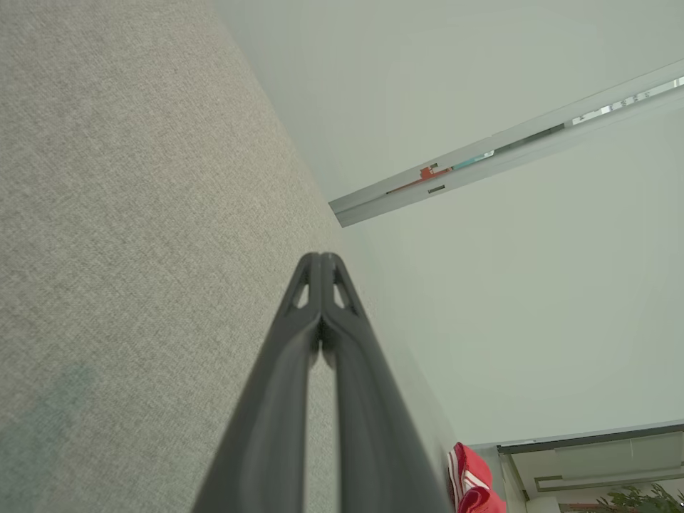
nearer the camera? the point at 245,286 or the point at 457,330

point at 245,286

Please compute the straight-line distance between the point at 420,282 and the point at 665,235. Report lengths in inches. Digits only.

19.9

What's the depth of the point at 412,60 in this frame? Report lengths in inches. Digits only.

24.1

